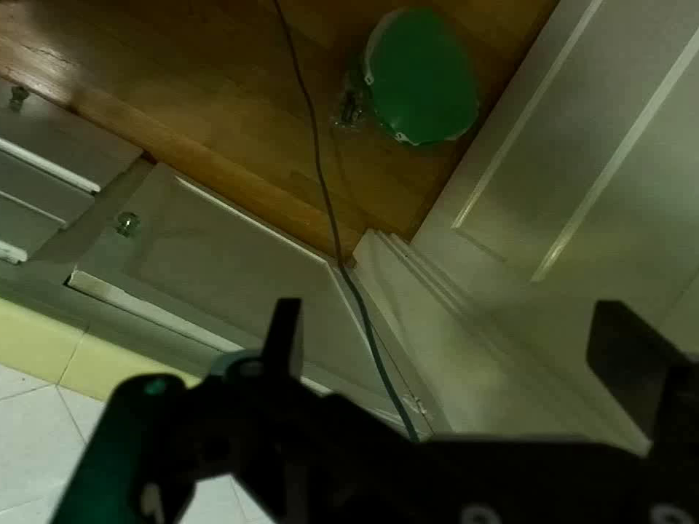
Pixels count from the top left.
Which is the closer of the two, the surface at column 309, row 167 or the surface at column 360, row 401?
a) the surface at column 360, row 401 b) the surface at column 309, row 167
a)
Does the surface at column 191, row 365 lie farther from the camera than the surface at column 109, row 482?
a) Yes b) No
a)
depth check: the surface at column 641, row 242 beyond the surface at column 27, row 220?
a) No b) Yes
b)
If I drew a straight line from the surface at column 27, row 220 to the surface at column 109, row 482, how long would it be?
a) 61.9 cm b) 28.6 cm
a)
